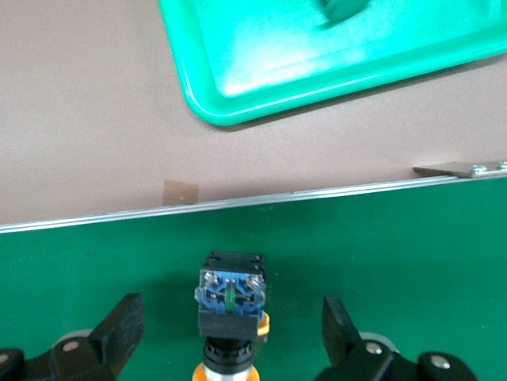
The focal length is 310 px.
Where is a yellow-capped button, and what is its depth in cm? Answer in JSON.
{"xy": [231, 302], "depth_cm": 13.1}
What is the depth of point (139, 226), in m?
0.186
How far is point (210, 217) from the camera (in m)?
0.182
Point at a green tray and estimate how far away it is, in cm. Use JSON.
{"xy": [261, 48], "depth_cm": 23.2}
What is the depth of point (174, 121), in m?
0.246
